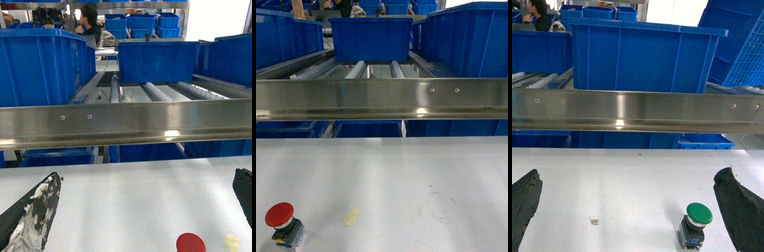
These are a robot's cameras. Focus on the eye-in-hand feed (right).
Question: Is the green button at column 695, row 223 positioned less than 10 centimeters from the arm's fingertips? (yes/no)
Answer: No.

